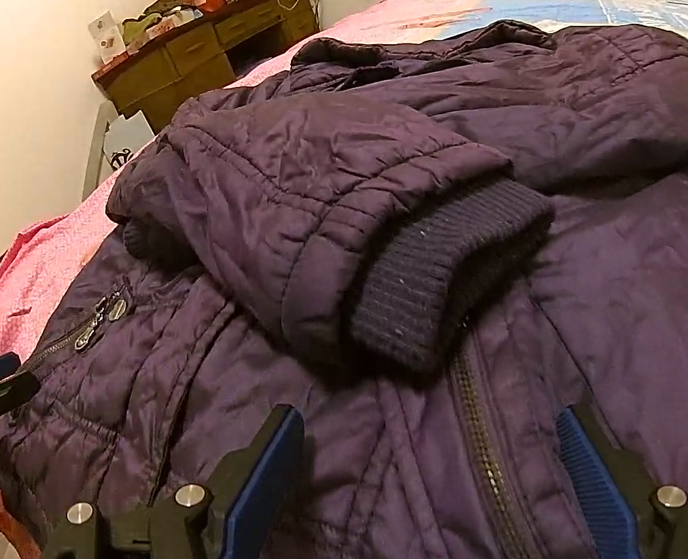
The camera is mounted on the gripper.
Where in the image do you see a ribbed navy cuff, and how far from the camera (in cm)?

(x=438, y=281), 12.0 centimetres

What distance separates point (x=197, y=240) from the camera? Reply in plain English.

The camera's distance to point (x=197, y=240) comes out to 18.8 centimetres.

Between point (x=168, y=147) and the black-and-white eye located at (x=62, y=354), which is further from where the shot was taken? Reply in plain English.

I can't find the black-and-white eye in this picture.

